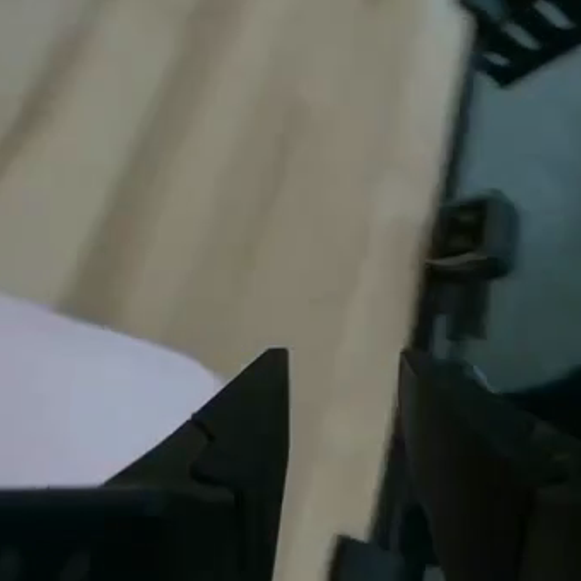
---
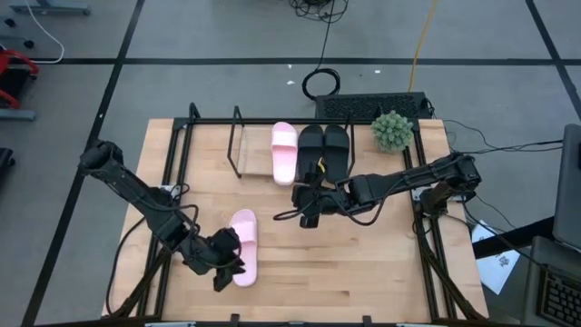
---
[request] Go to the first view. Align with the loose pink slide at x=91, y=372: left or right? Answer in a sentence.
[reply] To grasp the loose pink slide at x=91, y=372, the jaws have to slide left.
